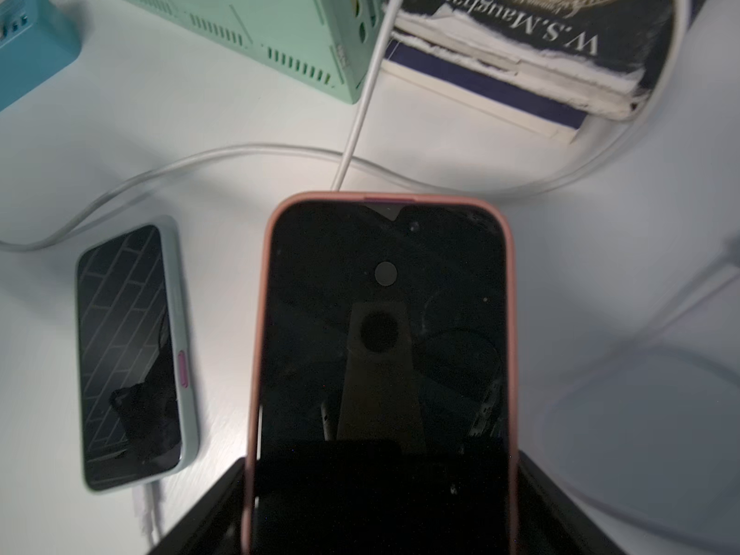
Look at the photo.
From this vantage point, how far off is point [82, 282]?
roughly 211 mm
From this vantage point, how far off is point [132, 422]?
roughly 183 mm
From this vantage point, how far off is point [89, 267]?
roughly 212 mm
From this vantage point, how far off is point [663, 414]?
roughly 141 mm
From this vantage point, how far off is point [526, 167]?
roughly 180 mm
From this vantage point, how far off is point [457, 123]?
roughly 195 mm
